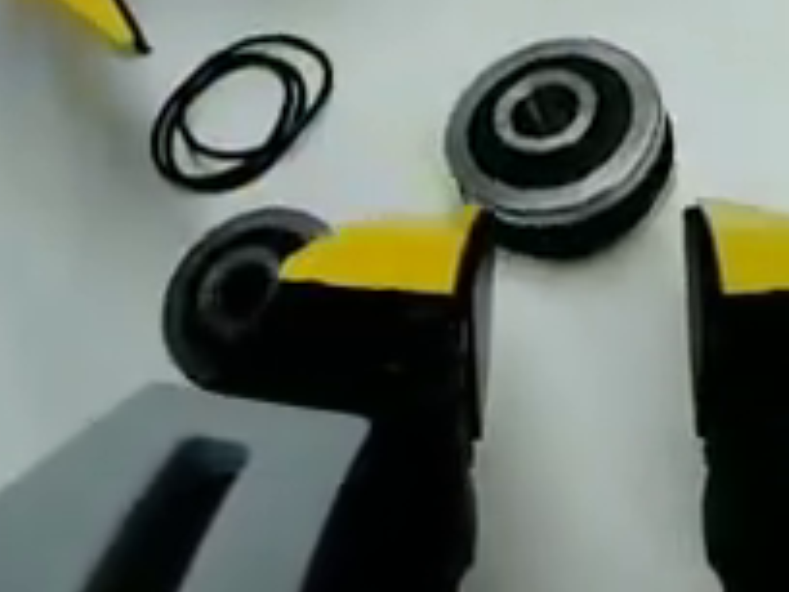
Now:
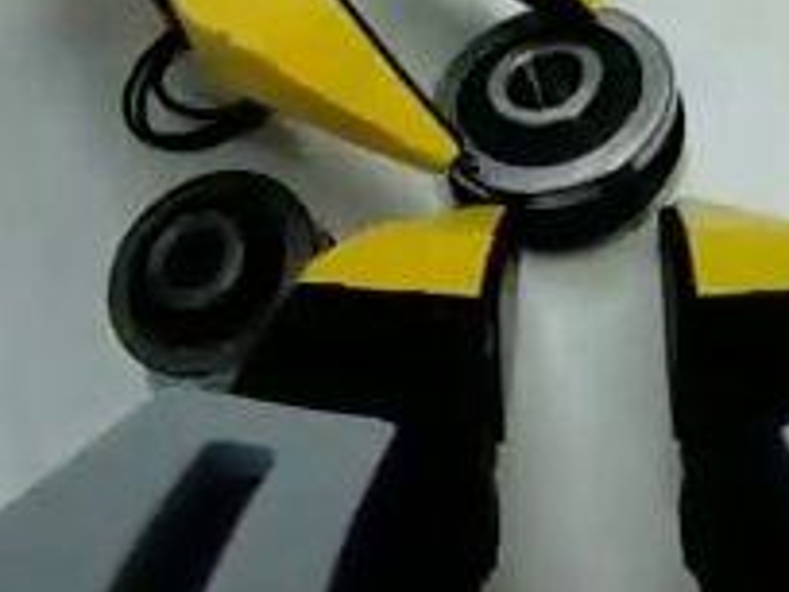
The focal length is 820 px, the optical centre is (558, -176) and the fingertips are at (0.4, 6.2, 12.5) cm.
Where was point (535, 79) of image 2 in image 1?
[536, 109]
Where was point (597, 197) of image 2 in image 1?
[597, 214]
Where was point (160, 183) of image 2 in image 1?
[199, 224]
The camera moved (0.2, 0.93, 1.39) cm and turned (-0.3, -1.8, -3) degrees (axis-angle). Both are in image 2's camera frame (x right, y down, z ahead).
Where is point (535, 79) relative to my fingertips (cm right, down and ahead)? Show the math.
In image 1: (536, 109)
Lens distortion: too large to triangulate
Depth by eye ≈ 13.0 cm
Right of the camera ≈ -0.4 cm
Down from the camera ≈ 4.2 cm
From the fingertips = (right, down, depth) − fingertips = (-0.4, 4.2, 13.0) − (0.4, 6.2, 12.5) = (-0.8, -2.0, 0.5) cm
If I closed now, would that point be between the fingertips? no
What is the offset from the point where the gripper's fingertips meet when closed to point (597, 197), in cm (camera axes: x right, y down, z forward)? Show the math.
In image 1: (597, 214)
Lens distortion: too large to triangulate
Depth by eye ≈ 11.6 cm
Right of the camera ≈ 0.6 cm
Down from the camera ≈ 5.7 cm
From the fingertips = (right, down, depth) − fingertips = (0.6, 5.7, 11.6) − (0.4, 6.2, 12.5) = (0.2, -0.5, -0.9) cm
If I closed now, would that point be between the fingertips? yes
